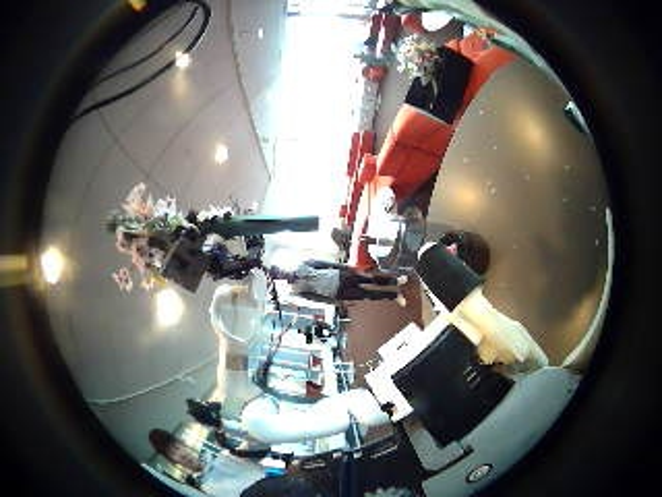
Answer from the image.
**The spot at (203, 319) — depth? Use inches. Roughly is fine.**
68 inches

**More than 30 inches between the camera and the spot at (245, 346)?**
No

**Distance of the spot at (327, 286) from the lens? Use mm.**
1733 millimeters

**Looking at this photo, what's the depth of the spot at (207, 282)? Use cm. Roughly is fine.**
192 centimeters

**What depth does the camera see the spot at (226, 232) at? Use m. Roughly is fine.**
0.25 meters

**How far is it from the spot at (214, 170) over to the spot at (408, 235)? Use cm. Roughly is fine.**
283 centimeters

